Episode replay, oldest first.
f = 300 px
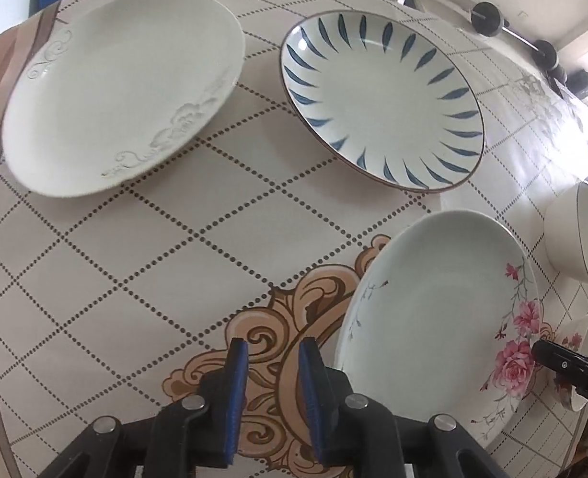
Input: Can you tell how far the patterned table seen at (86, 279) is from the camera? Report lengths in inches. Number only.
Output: 6.5
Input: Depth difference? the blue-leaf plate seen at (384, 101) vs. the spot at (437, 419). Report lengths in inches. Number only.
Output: 6.3
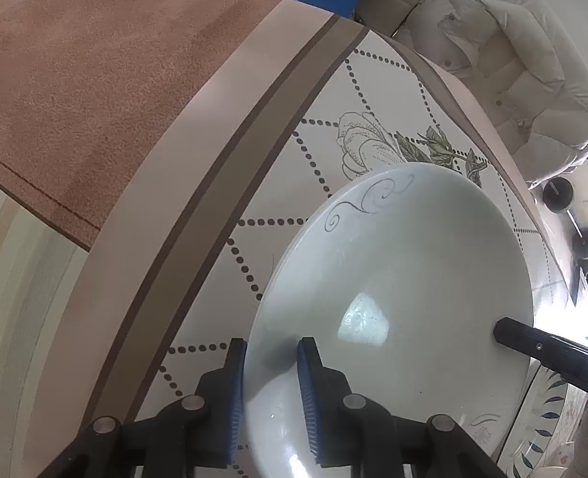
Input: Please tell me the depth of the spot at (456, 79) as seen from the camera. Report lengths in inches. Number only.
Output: 8.1
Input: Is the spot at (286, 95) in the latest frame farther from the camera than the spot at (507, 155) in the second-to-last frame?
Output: No
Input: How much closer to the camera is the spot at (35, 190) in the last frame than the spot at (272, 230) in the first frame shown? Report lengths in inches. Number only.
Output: 3.3
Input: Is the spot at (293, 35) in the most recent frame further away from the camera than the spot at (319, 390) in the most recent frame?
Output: Yes
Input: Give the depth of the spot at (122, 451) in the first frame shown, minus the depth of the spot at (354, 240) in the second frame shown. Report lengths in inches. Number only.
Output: -3.4
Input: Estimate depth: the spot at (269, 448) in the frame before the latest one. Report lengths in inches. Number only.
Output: 6.7
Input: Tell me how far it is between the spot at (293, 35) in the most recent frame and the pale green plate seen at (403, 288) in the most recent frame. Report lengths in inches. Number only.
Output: 6.7
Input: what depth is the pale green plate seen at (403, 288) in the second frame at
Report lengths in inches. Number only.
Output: 6.1
